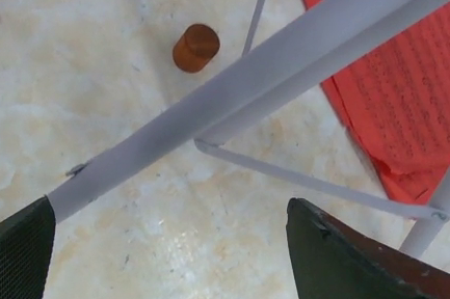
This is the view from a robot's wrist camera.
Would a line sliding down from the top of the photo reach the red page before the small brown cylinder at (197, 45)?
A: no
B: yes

A

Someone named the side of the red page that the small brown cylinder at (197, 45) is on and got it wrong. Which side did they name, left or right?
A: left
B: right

B

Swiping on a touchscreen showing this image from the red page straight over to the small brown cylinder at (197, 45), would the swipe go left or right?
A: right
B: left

B

